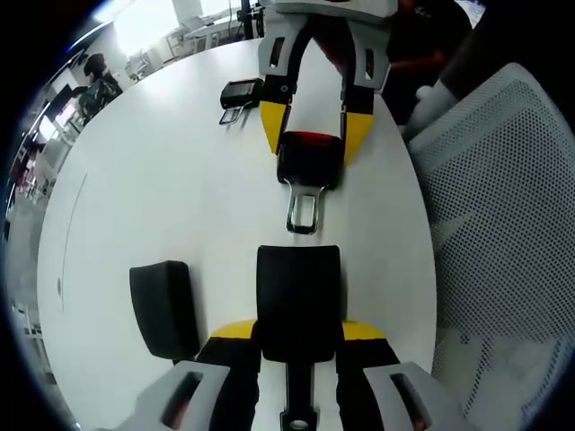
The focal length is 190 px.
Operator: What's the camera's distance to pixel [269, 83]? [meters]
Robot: 0.114 m
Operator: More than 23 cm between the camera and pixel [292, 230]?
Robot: no
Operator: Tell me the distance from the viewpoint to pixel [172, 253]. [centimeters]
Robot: 14.0 cm
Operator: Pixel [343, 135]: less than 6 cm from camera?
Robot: no
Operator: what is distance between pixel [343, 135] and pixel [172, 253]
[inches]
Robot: 6.9 in
